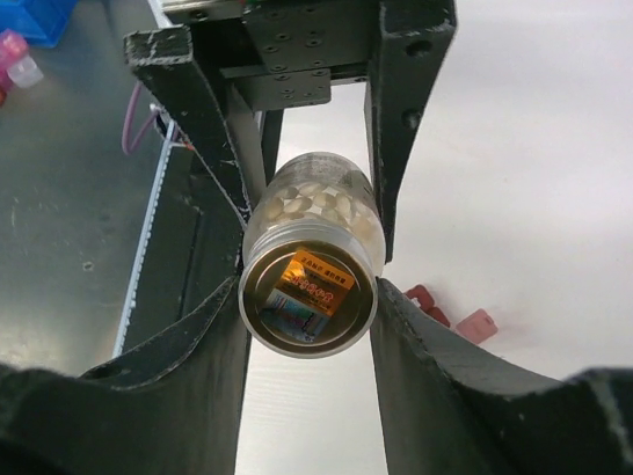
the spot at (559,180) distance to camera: 21.9 inches
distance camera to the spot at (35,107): 26.0 inches
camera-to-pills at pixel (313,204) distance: 5.7 inches
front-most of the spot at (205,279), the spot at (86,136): the spot at (205,279)
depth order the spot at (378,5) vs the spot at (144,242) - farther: the spot at (144,242)
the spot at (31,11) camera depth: 25.2 inches
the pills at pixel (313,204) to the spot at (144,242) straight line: 18.5 inches
